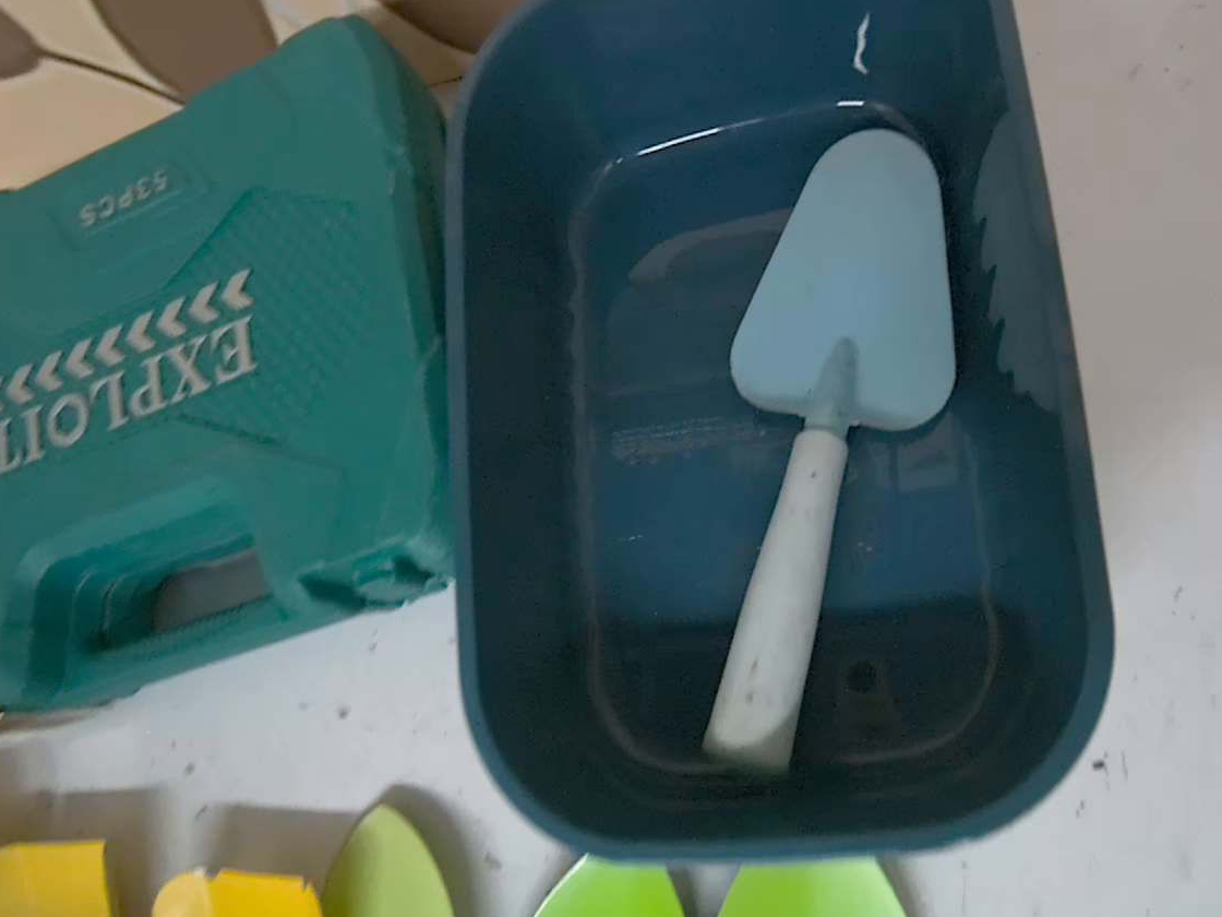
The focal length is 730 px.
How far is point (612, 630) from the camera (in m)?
0.262
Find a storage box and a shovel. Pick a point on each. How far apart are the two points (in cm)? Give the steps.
Storage box: pixel (513, 436), depth ≈ 23.7 cm
Shovel: pixel (846, 299), depth ≈ 25.0 cm
Offset across the image ≈ 11.9 cm
Depth offset = 25.0 − 23.7 = 1.3 cm
Straight-line distance = √(offset across the image² + depth offset²) = √(11.9² + 1.3²) = 12.0 cm
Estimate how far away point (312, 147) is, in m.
0.252
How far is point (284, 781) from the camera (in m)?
0.283
